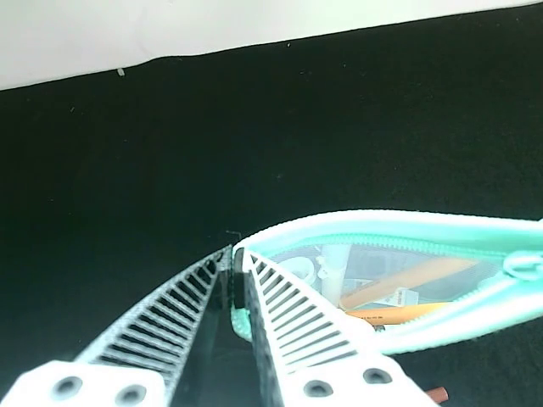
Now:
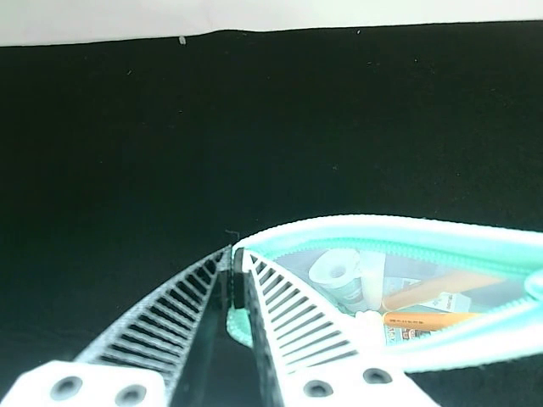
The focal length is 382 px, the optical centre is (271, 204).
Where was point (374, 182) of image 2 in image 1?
[317, 187]
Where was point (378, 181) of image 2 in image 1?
[321, 185]
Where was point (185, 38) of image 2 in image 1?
[123, 70]
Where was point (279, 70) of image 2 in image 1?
[216, 91]
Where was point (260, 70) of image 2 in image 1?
[198, 93]
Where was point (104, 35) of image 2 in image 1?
[45, 75]
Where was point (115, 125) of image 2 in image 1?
[65, 160]
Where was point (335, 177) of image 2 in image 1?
[280, 186]
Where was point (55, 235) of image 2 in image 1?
[18, 273]
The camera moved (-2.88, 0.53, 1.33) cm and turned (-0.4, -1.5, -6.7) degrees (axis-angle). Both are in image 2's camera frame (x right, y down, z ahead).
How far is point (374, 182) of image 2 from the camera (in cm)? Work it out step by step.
Same point in image 1: (317, 187)
Lens distortion: small
Without the rotation = (317, 187) rotated by (0.4, 1.5, 6.7) degrees = (329, 190)
Disparity in x = 329 − 374 = -45 px
Pixels from centre = 329 − 271 = 58 px
Depth = (focal length × move right − pixels from centre × move ahead) ÷ disparity = (382 × (-2.88) − 58 × 1.33) ÷ (-45) = (-1100.16 − 77.14) ÷ (-45) = -1177.3 ÷ (-45) = 26.2 cm
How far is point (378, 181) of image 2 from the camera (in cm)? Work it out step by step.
Same point in image 1: (321, 185)
Lens distortion: small
Without the rotation = (321, 185) rotated by (0.4, 1.5, 6.7) degrees = (333, 189)
Disparity in x = 333 − 378 = -45 px
Pixels from centre = 333 − 271 = 62 px
Depth = (focal length × move right − pixels from centre × move ahead) ÷ disparity = (382 × (-2.88) − 62 × 1.33) ÷ (-45) = (-1100.16 − 82.46) ÷ (-45) = -1182.62 ÷ (-45) = 26.3 cm
